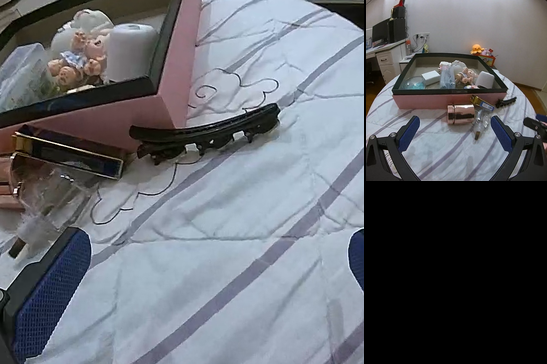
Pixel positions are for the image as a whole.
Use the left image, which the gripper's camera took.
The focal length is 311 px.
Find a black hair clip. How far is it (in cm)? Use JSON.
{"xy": [209, 131], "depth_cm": 18.7}
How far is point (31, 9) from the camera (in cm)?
100.8
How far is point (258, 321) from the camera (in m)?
0.123
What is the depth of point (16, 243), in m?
0.166
